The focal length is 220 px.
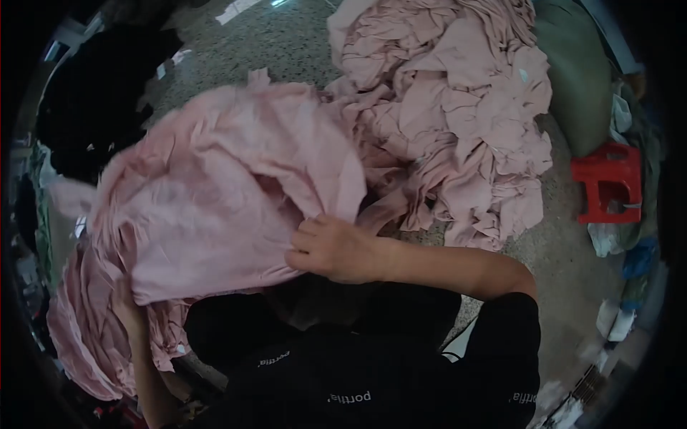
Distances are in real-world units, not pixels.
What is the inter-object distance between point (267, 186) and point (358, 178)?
0.178 metres

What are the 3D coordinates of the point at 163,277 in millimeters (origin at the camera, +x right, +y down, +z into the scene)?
(-279, 107, 254)

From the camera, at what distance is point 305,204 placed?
13.34 inches

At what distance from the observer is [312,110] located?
373mm

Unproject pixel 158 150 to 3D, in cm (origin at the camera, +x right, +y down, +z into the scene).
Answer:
(-41.0, -13.6, 35.8)

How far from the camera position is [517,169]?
486mm

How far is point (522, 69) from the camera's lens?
370mm

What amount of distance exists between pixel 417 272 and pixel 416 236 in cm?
42.9

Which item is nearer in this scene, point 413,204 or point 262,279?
point 262,279

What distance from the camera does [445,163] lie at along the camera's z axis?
522mm

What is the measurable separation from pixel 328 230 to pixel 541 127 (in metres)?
1.085

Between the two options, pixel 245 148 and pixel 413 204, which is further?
pixel 413 204

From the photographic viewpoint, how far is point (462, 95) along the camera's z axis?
0.424 metres

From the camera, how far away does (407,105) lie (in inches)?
18.28

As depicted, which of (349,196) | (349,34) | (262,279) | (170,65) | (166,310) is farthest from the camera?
(170,65)

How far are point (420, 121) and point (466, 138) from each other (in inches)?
4.79

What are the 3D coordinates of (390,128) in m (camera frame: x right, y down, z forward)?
(0.123, -0.197, 0.498)

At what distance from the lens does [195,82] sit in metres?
0.549

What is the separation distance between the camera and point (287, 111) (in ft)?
1.247

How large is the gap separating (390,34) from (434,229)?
560 millimetres

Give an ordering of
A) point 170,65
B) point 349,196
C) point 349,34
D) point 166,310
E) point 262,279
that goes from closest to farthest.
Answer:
1. point 262,279
2. point 349,196
3. point 349,34
4. point 166,310
5. point 170,65

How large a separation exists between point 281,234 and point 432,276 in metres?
0.214

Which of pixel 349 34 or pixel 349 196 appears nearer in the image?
pixel 349 196
